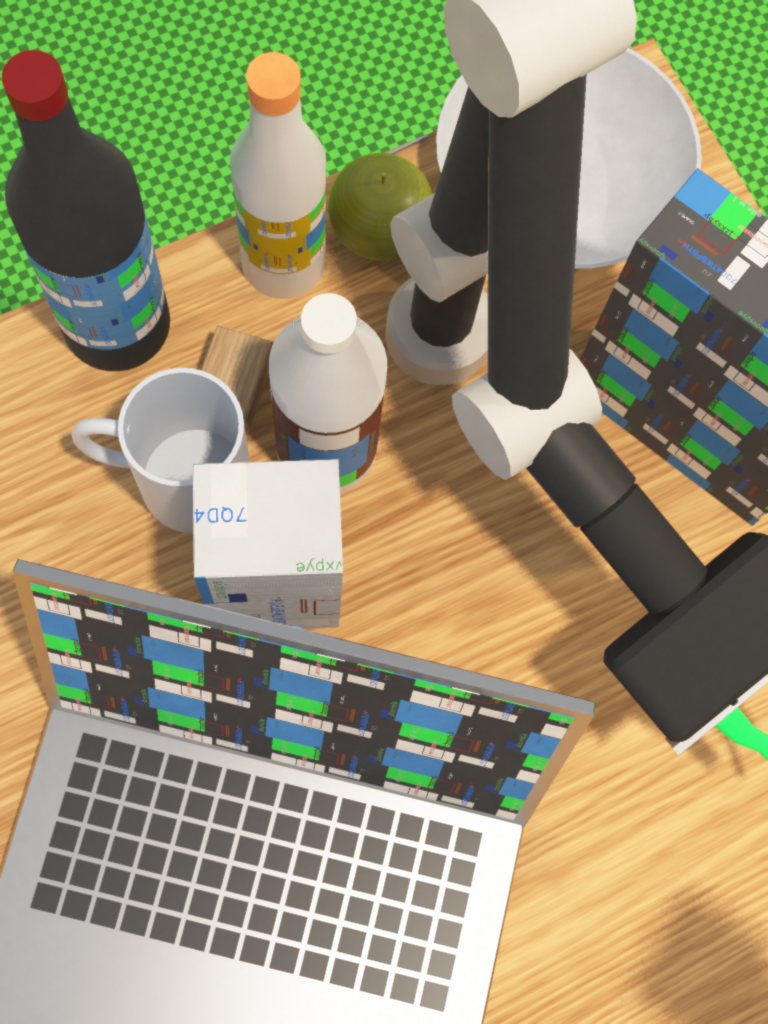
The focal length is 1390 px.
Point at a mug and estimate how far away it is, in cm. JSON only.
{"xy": [170, 438], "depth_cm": 95.7}
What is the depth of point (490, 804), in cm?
86.6
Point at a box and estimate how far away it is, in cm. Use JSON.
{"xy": [270, 540], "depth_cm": 78.0}
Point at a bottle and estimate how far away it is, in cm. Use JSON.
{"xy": [82, 224], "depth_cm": 78.2}
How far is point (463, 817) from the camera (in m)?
0.888
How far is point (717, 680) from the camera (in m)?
0.773
